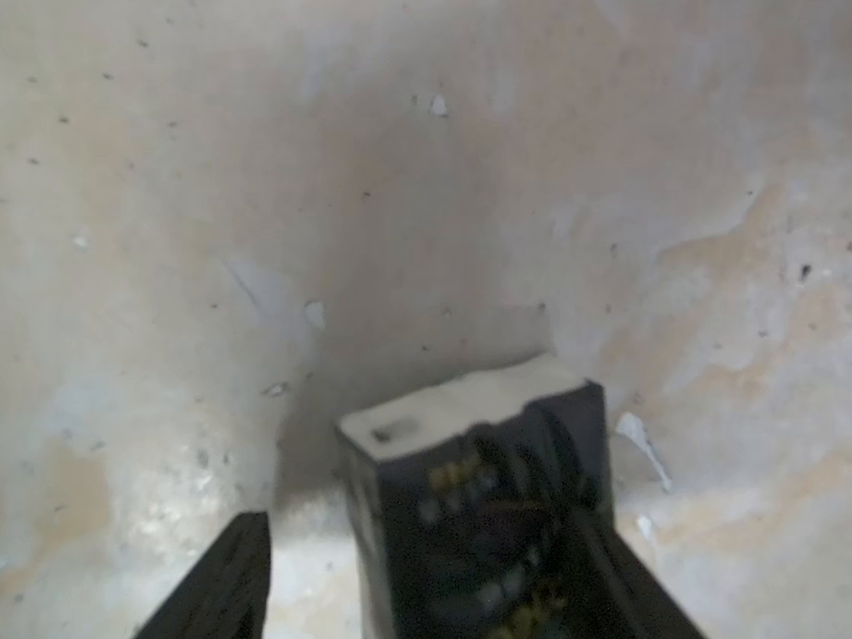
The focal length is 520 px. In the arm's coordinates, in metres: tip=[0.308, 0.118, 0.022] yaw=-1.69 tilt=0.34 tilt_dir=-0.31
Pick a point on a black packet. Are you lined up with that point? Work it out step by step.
Black packet: pixel (472, 460)
Where the gripper would land: (397, 544)
Offset right in the image ≈ 0.011 m
Offset up in the image ≈ 0.021 m
Image right, in the arm's axes = (cos(yaw), sin(yaw)) = (cos(-1.69), sin(-1.69)) = (-0.119, -0.993)
Image up, in the arm's axes = (-sin(yaw), cos(yaw)) = (0.993, -0.119)
Move = offset right × image right + offset up × image up = 0.011 × (-0.119, -0.993) + 0.021 × (0.993, -0.119) = (0.020, -0.013) m
New position = tip + move = (0.308, 0.118) + (0.020, -0.013) = (0.328, 0.105) m
Distance to move = √(0.020² + (-0.013)²) = 0.024 m
Lined up (within 0.02 m)? 0.024 ≥ 0.02, so no
